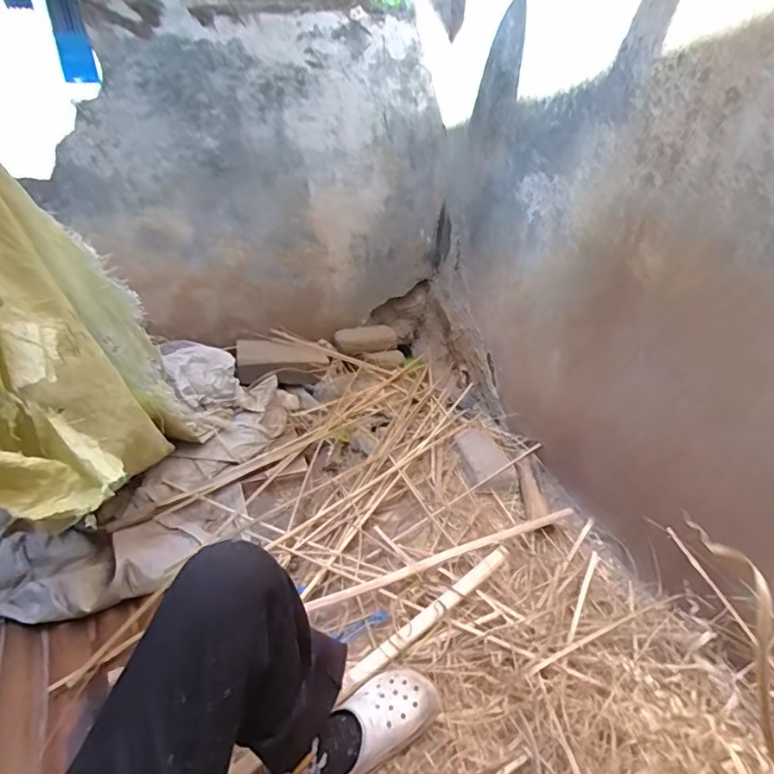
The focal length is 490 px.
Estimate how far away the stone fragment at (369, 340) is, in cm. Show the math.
Edge pixels: (333, 343), (397, 335)
Physical size ≈ 22.5 cm
Size in the image = √((397 − 333)² + (343 − 335)²) = 64 px
Depth = focal length × physical size ÷ size in the image = 490 × 22.5 ÷ 64 = 172.3 cm
